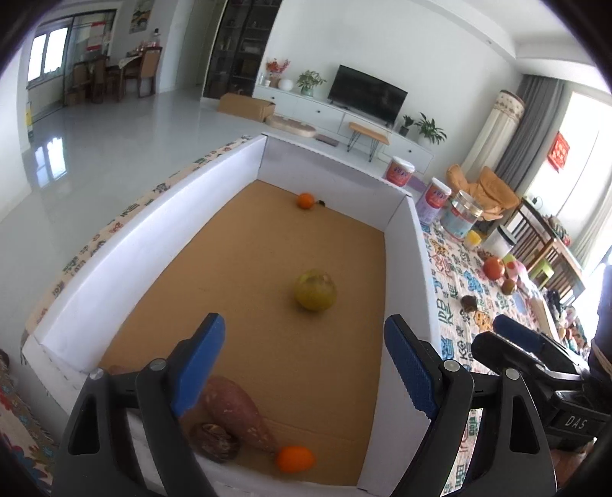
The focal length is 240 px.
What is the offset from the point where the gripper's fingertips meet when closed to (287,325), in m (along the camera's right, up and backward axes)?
(-0.018, -0.049, -0.136)

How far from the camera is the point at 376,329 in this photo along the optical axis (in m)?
0.299

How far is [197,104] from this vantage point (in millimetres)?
2510

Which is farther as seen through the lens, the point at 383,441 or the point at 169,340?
the point at 169,340

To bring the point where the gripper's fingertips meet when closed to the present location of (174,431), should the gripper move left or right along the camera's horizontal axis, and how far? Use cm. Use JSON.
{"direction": "left", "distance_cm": 3.4}

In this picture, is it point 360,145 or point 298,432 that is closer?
point 298,432

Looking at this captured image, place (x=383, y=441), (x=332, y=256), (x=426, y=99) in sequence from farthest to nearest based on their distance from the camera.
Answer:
(x=426, y=99) > (x=332, y=256) > (x=383, y=441)

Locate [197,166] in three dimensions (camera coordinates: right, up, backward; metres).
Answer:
(-0.228, 0.188, -0.448)

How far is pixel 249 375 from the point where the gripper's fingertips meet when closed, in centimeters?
13.2

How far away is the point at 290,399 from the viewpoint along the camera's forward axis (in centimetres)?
20.7

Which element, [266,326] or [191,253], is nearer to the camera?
[266,326]

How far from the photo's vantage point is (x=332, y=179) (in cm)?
43.0

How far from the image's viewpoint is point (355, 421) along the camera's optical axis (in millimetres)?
204

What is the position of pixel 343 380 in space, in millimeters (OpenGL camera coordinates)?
(45, -143, -236)

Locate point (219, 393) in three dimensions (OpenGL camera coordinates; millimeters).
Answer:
(-69, -115, -162)

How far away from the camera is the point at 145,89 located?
2497 mm

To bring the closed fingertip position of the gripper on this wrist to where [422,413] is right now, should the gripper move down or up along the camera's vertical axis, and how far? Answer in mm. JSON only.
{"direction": "down", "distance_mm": 97}

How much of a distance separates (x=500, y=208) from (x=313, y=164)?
2.245m

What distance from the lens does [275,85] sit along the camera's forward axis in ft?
8.019

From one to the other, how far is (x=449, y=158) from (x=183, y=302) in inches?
128.42

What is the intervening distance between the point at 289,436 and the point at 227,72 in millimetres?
3501

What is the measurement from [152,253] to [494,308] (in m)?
0.683

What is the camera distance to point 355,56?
6.660 feet

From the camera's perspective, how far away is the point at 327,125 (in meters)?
2.548

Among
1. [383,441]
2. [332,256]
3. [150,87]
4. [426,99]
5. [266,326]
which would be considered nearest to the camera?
[383,441]

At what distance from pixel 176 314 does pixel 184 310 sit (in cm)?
1.2

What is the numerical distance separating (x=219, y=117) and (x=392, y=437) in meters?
2.926
